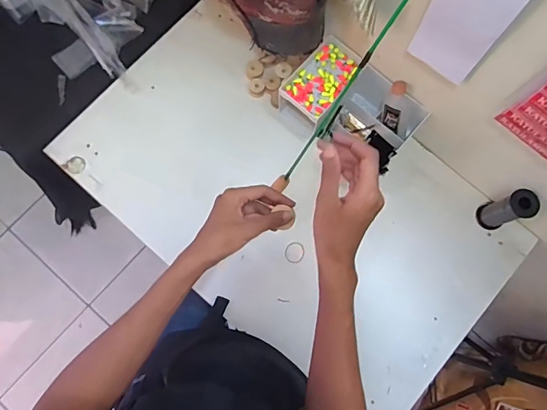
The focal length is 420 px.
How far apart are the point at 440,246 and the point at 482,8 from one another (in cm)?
43.9

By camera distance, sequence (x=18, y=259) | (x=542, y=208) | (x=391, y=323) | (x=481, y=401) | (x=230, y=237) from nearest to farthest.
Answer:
(x=230, y=237) < (x=542, y=208) < (x=391, y=323) < (x=481, y=401) < (x=18, y=259)

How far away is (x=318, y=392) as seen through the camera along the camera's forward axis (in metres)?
0.455

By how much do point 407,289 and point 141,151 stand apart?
572 millimetres

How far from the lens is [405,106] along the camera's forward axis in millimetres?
748

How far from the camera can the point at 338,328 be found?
448 mm

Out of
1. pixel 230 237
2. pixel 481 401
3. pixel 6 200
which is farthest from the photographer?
pixel 6 200

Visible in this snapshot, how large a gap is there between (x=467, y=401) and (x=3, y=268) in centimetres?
153.2

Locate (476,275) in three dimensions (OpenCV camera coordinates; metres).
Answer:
(0.375, 0.130, 0.770)

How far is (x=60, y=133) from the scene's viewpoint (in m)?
0.815

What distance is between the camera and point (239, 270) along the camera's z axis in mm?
771

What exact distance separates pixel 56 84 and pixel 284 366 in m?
0.670

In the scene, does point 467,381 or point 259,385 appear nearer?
point 259,385

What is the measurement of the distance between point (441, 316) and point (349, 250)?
0.411m

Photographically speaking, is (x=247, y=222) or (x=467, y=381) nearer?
(x=247, y=222)

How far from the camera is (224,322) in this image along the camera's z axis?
720 millimetres

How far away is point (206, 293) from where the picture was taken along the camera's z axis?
75.2cm

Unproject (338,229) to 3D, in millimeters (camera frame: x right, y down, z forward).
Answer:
(70, 27, 448)

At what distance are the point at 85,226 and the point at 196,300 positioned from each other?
85.6 cm

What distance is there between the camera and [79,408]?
1.424ft

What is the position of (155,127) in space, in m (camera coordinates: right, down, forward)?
(-0.230, -0.150, 0.829)

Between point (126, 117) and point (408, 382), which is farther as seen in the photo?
point (126, 117)

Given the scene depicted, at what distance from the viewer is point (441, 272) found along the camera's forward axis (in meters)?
0.784
